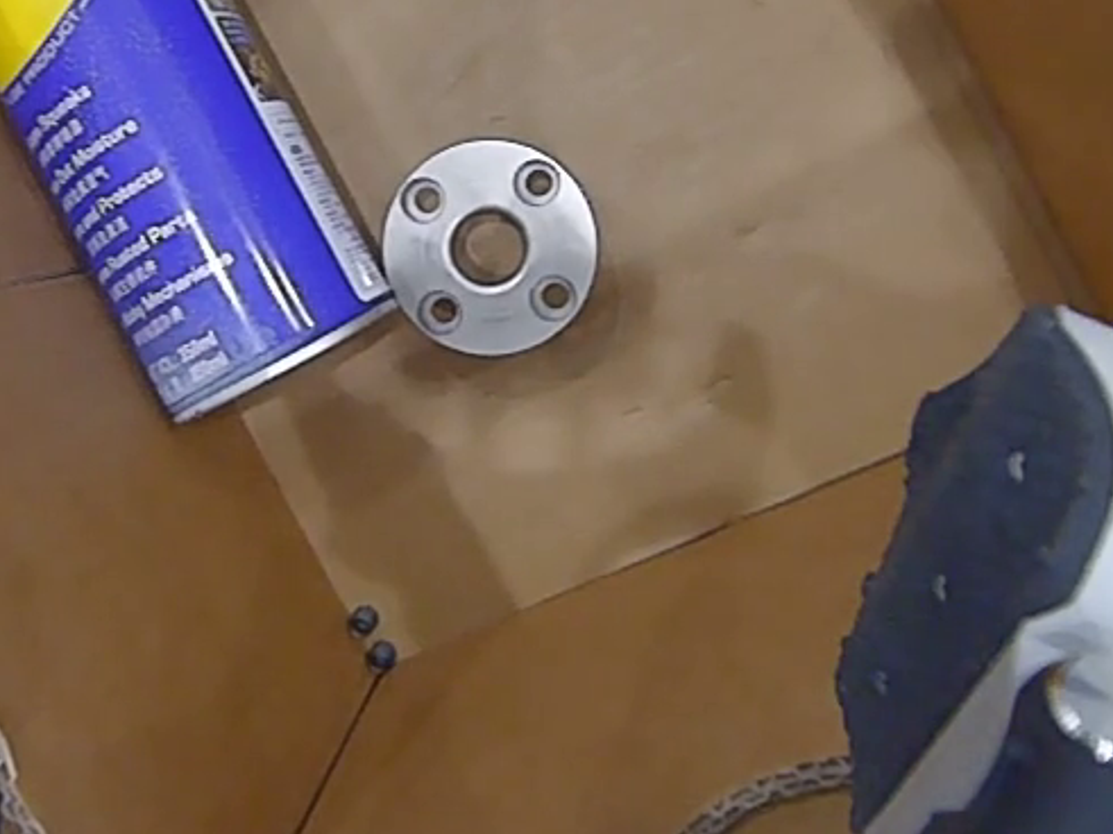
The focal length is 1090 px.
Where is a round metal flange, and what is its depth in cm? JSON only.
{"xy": [495, 236], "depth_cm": 29.9}
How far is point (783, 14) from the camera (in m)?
0.279
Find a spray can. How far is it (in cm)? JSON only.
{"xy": [182, 168], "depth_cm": 25.6}
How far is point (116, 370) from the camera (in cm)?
27.8
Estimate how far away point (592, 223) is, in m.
0.276
